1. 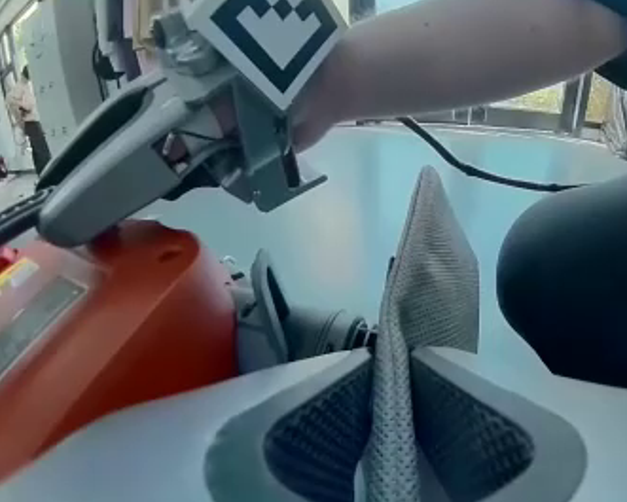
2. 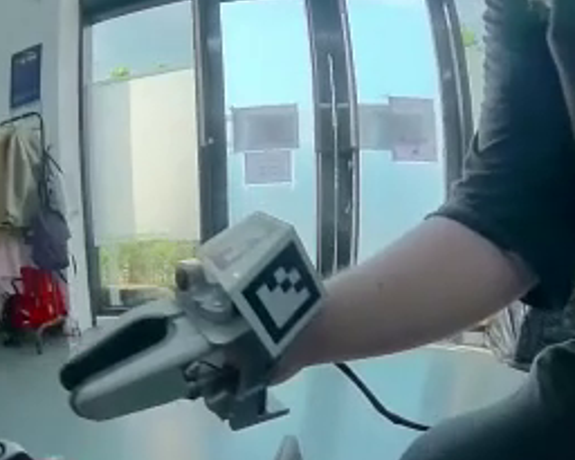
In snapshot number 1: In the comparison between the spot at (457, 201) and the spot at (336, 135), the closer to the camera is the spot at (457, 201).
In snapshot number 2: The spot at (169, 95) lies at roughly 2357 millimeters from the camera.
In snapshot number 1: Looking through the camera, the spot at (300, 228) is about 1075 millimeters away.
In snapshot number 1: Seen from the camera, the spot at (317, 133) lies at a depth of 213 millimeters.
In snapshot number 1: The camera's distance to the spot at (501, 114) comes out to 1600 millimeters.
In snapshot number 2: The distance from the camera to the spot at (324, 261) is 2262 millimeters.
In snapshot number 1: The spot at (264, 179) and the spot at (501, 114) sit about 2160 millimeters from each other.
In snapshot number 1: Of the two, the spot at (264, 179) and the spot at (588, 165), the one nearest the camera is the spot at (264, 179).
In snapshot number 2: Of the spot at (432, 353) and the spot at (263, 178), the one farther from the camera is the spot at (263, 178).
